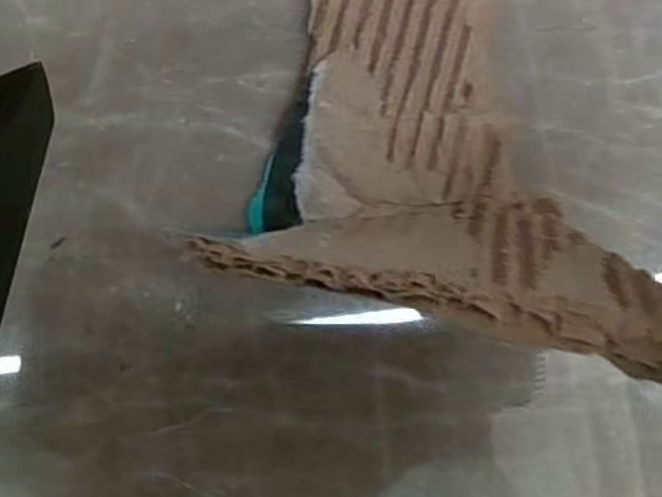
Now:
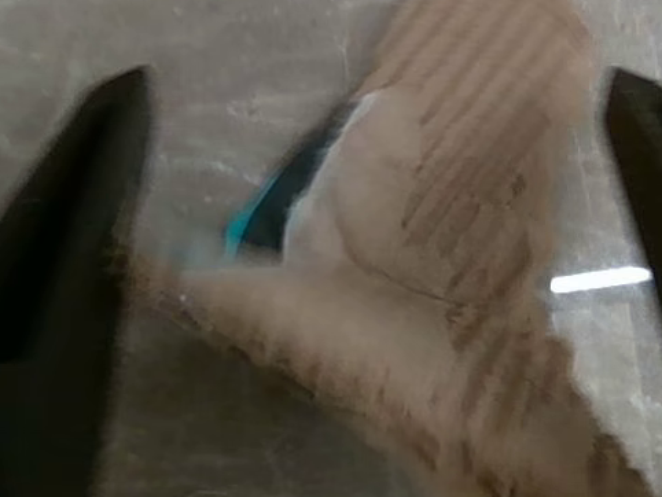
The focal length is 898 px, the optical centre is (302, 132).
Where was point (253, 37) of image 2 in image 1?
[261, 20]
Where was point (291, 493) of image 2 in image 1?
[292, 412]
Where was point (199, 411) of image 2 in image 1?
[213, 340]
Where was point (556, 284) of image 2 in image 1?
hidden
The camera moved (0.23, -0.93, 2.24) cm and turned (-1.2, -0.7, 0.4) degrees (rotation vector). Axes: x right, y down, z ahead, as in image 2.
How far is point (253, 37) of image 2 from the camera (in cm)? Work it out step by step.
Match in image 1: (261, 20)
Lens distortion: small
Corrected for the turn = (261, 20) rotated by (1.2, 0.7, -0.4) degrees = (271, 1)
Shift in y = 1 - 37 = -36 px
Pixels from centre = 1 - 132 = -131 px
Depth = (focal length * move down - pixels from centre * move ahead) / shift = (898 * (-0.93) - (-131) * 2.24) / (-36) = (-835.14 - (-293.44)) / (-36) = -541.7 / (-36) = 15.0 cm
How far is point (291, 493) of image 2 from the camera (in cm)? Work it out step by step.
Match in image 1: (292, 412)
Lens distortion: small
Corrected for the turn = (292, 412) rotated by (1.2, 0.7, -0.4) degrees = (305, 392)
Shift in y = 392 - 493 = -101 px
Pixels from centre = 392 - 132 = 260 px
Depth = (focal length * move down - pixels from centre * move ahead) / shift = (898 * (-0.93) - 260 * 2.24) / (-101) = (-835.14 - 582.4) / (-101) = -1417.54 / (-101) = 14.0 cm
